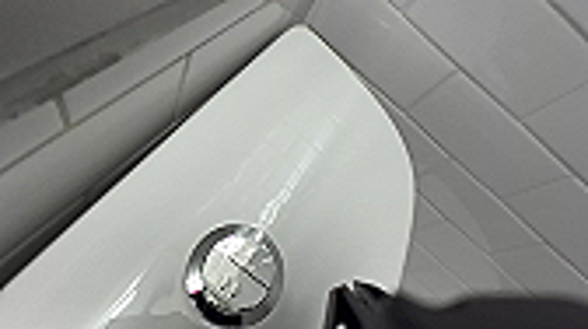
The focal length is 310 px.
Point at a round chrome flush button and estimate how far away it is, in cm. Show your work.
Position in the image: (236, 264)
Opposite edges: (187, 274), (281, 274)
Size in the image = 281 - 187 = 94 px
Physical size: about 5.6 cm
Distance = focal length * physical size / size in the image = 310 * 5.6 / 94 = 18.5 cm
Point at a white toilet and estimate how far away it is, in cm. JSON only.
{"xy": [281, 162], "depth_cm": 23.1}
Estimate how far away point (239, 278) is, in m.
0.186
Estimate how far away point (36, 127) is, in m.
0.137
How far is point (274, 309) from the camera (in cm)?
18.6
